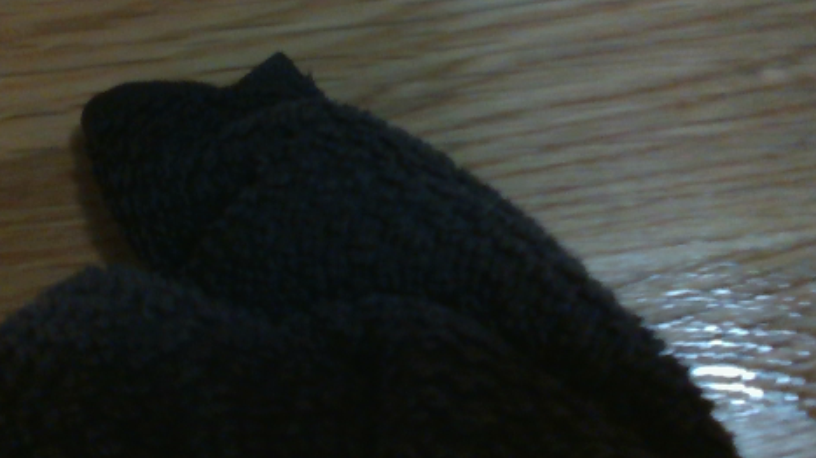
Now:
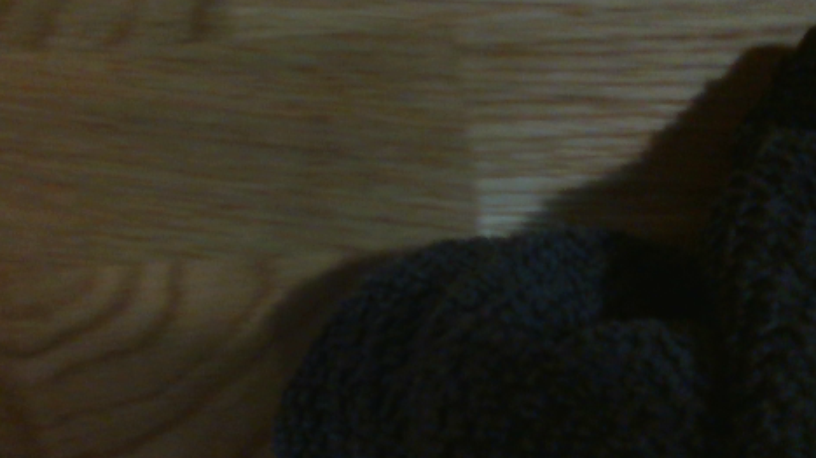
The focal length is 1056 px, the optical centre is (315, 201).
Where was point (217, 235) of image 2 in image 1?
out of view
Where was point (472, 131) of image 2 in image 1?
out of view
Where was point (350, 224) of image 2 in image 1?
out of view
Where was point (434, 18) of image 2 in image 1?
out of view
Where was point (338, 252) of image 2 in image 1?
out of view
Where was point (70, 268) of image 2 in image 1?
out of view
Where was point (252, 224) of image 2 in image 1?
out of view
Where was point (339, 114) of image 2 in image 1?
out of view
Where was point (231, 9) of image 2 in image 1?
out of view
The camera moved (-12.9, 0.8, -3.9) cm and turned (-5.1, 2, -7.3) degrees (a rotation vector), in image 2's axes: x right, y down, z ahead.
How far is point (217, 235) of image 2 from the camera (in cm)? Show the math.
Match in image 1: out of view, so can't triangulate
Estimated depth ≈ 24.0 cm
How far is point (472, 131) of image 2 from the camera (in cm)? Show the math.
Match in image 1: out of view, so can't triangulate
Estimated depth ≈ 24.2 cm
